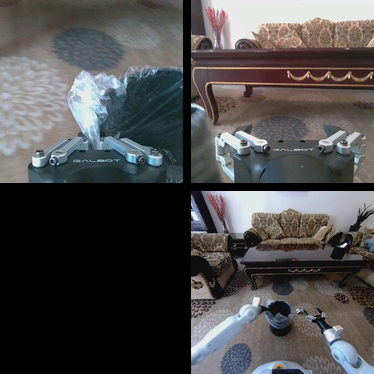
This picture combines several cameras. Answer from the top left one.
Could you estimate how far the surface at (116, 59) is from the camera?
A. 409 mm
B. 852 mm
B. 852 mm
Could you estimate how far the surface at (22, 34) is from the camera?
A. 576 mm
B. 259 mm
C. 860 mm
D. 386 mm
C. 860 mm
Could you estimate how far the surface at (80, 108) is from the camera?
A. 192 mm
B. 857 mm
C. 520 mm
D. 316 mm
A. 192 mm
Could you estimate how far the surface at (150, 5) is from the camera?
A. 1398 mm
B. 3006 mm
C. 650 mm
A. 1398 mm
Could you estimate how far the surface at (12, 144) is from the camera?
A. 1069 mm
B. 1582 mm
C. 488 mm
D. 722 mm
C. 488 mm
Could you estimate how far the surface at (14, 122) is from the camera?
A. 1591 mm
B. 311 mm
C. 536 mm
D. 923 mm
C. 536 mm
